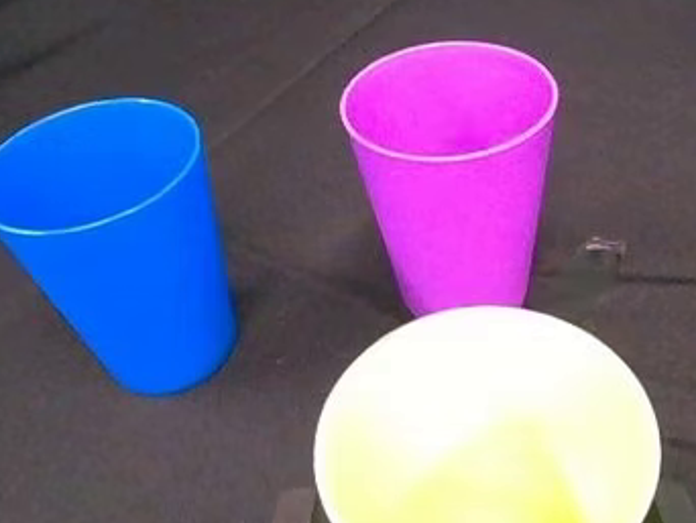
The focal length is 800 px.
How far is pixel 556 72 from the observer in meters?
0.385

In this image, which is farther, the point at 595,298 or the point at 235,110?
the point at 235,110

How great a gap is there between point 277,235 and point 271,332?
0.052 metres

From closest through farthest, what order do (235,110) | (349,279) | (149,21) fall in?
1. (349,279)
2. (235,110)
3. (149,21)

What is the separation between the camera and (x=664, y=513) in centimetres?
15.8

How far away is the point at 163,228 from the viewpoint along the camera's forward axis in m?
0.223

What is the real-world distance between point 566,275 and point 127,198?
0.155 m

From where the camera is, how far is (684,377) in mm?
246

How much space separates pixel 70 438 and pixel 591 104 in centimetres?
25.7

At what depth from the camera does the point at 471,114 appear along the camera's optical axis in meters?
0.268

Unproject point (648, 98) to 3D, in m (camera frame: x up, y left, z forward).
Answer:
(0.076, -0.139, 0.359)

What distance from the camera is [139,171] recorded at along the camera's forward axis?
269 millimetres

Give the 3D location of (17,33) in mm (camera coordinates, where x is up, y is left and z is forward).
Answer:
(136, 196, 497)

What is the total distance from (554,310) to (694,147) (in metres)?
0.114

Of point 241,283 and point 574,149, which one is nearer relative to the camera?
point 241,283

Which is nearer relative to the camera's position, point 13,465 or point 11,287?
point 13,465

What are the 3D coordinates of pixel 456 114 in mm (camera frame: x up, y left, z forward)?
(50, -37, 270)

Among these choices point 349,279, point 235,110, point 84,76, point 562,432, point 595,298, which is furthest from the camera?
point 84,76

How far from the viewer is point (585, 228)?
30.2 cm

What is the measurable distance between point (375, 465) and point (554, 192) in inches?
7.30

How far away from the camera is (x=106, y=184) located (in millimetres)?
270

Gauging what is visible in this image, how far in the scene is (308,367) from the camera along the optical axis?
0.274 m
